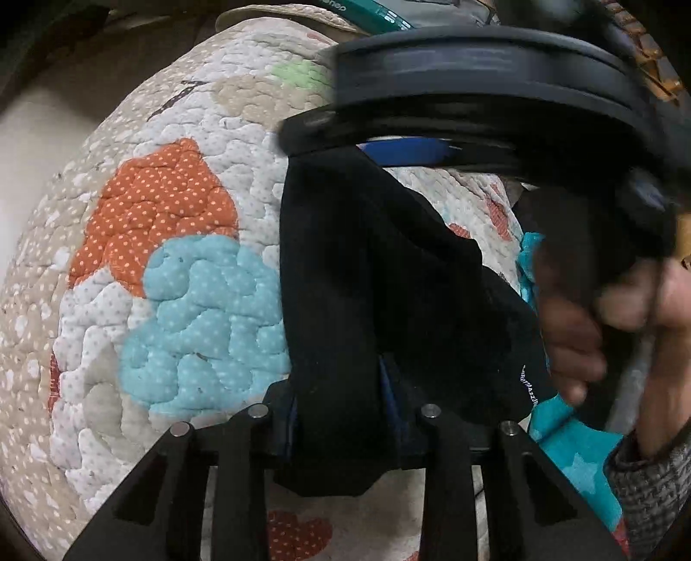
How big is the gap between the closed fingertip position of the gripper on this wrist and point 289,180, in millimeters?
108

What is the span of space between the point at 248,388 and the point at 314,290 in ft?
0.185

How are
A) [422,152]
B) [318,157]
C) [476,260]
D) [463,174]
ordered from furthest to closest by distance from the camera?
[463,174]
[476,260]
[318,157]
[422,152]

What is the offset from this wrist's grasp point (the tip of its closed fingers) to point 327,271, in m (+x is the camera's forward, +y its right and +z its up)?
(0.006, -0.009, 0.045)

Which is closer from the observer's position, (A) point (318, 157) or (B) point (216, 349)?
(B) point (216, 349)

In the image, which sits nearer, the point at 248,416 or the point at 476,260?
the point at 248,416

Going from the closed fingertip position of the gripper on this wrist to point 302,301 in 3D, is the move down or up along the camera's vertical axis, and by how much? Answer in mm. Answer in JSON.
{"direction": "up", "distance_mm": 29}

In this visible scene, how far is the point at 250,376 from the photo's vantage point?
0.108 metres

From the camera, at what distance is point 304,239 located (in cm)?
13.8

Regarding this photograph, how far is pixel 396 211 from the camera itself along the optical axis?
0.646 ft

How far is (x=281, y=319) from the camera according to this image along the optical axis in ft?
0.419

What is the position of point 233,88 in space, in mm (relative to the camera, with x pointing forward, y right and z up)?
(153, -89, 162)

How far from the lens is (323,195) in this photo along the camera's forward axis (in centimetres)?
15.4

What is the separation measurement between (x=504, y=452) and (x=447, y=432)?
0.063 ft

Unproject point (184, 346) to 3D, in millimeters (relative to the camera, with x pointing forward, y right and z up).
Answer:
(95, -68, -23)

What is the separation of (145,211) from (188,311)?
5.7 centimetres

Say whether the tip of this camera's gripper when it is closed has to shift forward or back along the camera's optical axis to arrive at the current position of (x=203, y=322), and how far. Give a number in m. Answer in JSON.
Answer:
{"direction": "back", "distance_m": 0.027}

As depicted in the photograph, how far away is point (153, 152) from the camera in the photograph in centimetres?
10.9

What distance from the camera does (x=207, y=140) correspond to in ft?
0.423

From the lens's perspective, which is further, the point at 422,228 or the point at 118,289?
the point at 422,228

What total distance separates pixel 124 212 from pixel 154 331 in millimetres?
63

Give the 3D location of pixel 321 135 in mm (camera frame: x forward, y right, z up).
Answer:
(90, -9, 60)

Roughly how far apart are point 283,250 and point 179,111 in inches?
5.17

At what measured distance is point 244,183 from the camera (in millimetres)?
137

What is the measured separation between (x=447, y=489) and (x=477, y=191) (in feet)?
1.445

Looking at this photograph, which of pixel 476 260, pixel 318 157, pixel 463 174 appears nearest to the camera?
pixel 318 157

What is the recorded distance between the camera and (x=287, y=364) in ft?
0.396
